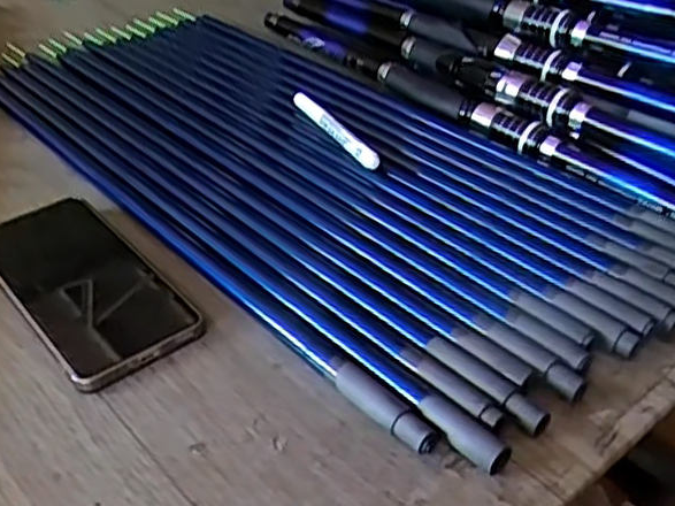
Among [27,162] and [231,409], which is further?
[27,162]

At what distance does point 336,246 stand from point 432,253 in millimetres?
59

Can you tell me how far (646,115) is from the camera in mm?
558

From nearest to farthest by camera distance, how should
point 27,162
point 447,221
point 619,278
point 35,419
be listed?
1. point 35,419
2. point 619,278
3. point 447,221
4. point 27,162

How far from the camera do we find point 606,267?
45.5 centimetres

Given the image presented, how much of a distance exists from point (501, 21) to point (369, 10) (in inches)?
5.89

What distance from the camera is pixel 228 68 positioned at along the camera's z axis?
0.700 meters

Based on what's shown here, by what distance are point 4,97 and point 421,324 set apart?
44.2 cm

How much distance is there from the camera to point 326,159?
0.549 metres

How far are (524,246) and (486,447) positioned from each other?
6.77 inches

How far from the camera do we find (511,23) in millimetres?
640

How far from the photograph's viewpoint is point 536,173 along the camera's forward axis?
54.1cm

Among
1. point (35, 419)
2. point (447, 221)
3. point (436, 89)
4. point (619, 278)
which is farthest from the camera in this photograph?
point (436, 89)

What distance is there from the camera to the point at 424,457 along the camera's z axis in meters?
0.351

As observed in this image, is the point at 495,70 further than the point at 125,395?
Yes

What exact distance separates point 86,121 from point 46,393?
28.7 cm

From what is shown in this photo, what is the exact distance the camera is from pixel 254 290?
17.06 inches

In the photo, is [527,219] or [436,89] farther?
[436,89]

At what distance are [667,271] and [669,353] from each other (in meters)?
0.058

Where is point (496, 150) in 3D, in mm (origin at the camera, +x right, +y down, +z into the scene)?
(118, -76, 568)

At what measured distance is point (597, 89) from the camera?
58.4 cm

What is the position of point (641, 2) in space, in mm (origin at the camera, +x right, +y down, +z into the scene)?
(235, -193, 594)

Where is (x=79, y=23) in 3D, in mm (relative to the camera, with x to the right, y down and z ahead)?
(-274, -244, 806)
